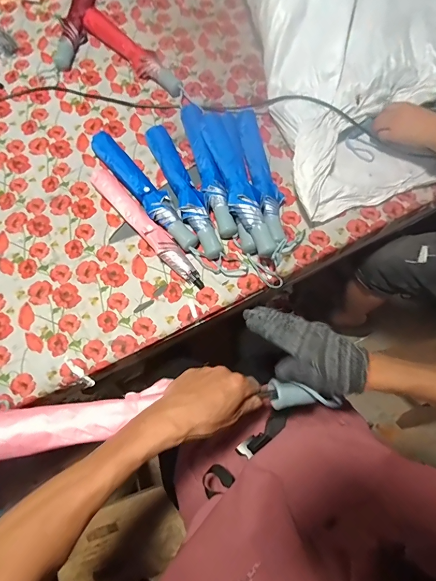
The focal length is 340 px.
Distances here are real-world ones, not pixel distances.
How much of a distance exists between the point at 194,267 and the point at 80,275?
0.230 meters

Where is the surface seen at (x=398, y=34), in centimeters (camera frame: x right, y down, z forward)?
(39.2, -55.3, 73.1)

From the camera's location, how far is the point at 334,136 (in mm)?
738

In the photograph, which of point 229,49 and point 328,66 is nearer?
point 328,66

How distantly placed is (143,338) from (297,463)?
1.139 ft

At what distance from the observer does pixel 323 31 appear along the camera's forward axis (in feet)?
2.403

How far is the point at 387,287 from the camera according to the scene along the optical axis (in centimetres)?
87.3

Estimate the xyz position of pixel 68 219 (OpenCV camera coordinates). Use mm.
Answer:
(-321, -152, 726)

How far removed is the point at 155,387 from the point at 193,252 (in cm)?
32.9

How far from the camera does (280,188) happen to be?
74.8cm

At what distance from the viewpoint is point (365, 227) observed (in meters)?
0.717

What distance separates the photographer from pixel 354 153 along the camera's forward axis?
30.82 inches

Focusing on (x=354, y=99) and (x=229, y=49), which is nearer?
(x=354, y=99)

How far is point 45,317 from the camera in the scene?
0.649 metres

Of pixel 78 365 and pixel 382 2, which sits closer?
pixel 78 365

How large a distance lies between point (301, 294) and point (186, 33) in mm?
971

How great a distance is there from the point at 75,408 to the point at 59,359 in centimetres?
28.1

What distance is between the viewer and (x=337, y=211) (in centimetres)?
72.5

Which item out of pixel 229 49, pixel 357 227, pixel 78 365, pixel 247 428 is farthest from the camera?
pixel 229 49

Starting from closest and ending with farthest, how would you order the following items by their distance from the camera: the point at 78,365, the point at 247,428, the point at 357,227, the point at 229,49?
the point at 247,428
the point at 78,365
the point at 357,227
the point at 229,49

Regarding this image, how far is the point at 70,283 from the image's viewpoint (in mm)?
673

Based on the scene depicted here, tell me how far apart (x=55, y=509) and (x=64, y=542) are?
0.091 ft

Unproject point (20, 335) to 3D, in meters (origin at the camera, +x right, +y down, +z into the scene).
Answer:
(-0.373, 0.086, 0.639)
